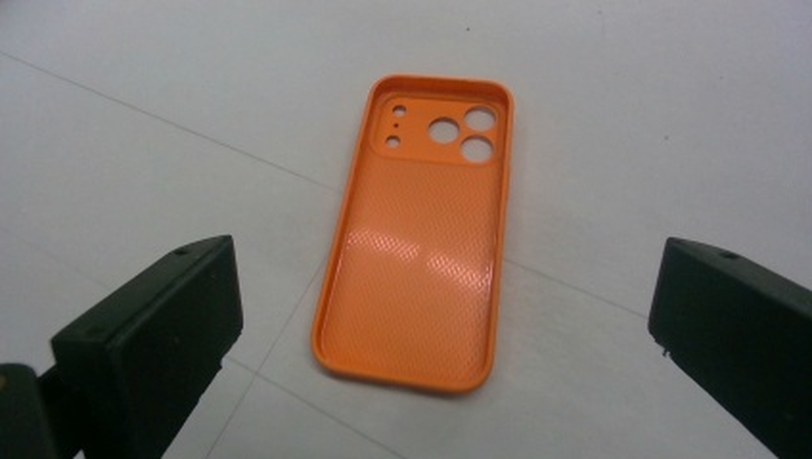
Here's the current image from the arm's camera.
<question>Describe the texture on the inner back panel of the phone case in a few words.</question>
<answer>Fine woven-like crosshatch texture</answer>
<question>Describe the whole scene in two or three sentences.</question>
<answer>An empty orange phone case lies on a white surface crossed by thin grey lines. It has several round openings near its top end. Two dark gripper fingers reach in from the left and right edges of the photo.</answer>
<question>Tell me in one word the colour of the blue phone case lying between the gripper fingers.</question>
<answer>Orange</answer>
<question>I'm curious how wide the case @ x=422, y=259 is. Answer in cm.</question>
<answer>The case @ x=422, y=259 measures 7.8 cm across.</answer>
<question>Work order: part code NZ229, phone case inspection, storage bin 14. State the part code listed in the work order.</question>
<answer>NZ229</answer>
